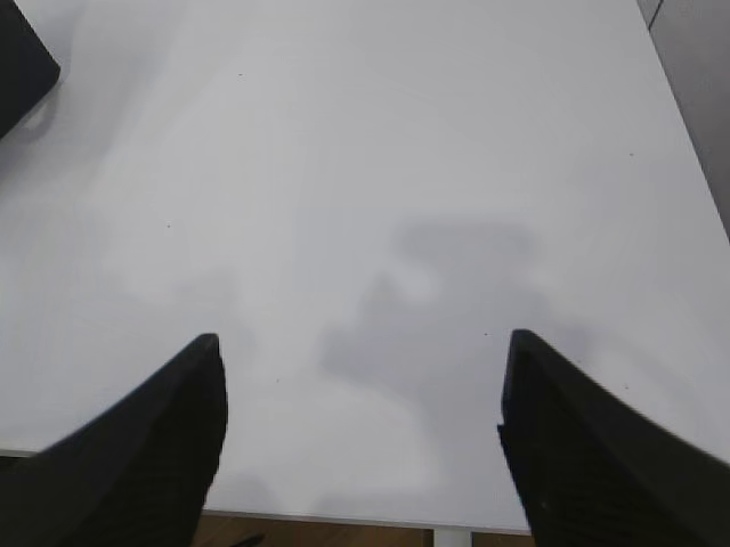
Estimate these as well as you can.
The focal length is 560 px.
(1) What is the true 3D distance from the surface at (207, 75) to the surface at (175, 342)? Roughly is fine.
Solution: Around 10 in
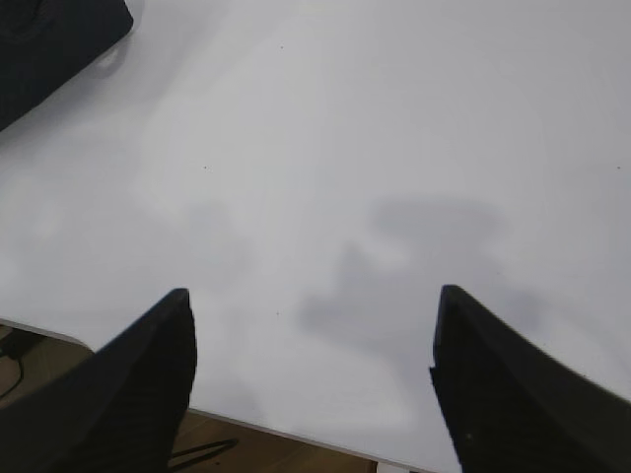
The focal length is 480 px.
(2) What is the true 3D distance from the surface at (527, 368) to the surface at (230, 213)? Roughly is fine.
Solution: Around 13 in
